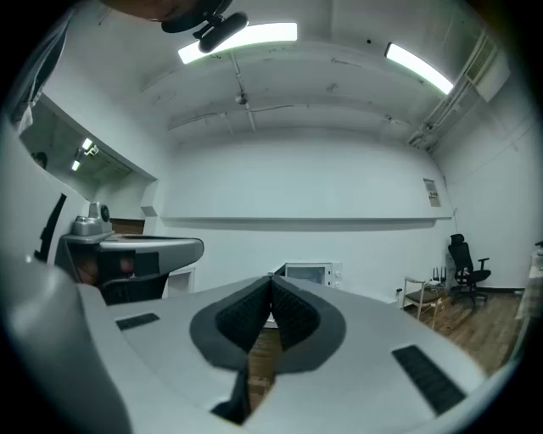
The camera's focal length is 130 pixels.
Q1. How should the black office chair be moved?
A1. Hold it by the backrest or armrests and move it slowly, keeping clear of the small table beside it.

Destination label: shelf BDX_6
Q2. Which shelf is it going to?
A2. Shelf BDX_6

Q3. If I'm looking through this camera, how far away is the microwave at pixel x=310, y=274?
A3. 0.81 m

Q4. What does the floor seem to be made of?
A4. It looks like brown wood or wood-effect planks.

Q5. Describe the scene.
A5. A fisheye view shows a white-walled room with bright ceiling lights and exposed pipes. Grey and black gripper parts fill the foreground, with a white boxy appliance behind them. A black office chair and a small table stand on the right, and a grey machine-like object is on the left.

